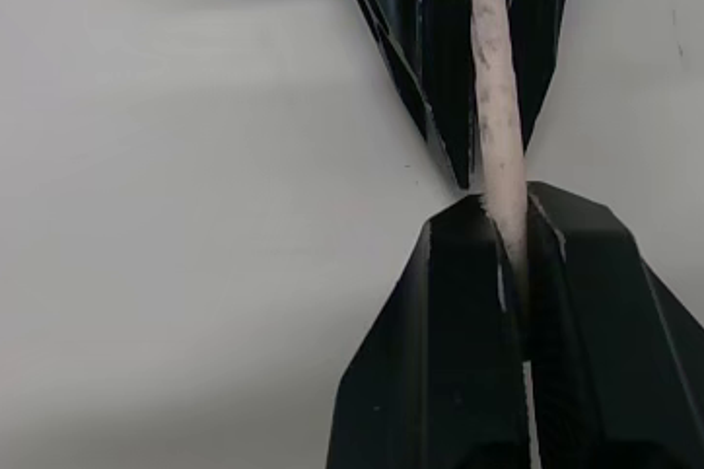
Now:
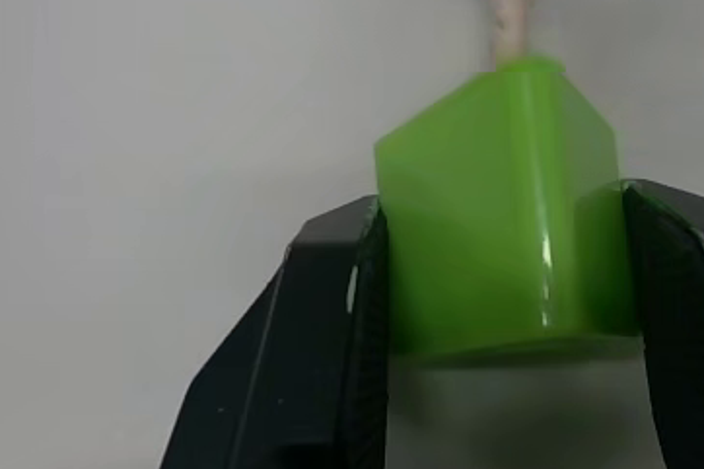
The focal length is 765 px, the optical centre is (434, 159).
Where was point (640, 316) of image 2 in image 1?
on the gripper
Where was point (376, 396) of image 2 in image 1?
on the gripper
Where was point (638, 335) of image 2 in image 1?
on the gripper
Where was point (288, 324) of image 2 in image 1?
on the gripper
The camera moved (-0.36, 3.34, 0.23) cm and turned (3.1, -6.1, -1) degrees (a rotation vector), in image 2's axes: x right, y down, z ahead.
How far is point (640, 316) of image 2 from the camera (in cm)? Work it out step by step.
In image 1: it moves with the camera, so can't triangulate
Depth by eye ≈ 8.6 cm
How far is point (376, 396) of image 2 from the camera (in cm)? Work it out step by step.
In image 1: it moves with the camera, so can't triangulate
Depth by eye ≈ 7.6 cm
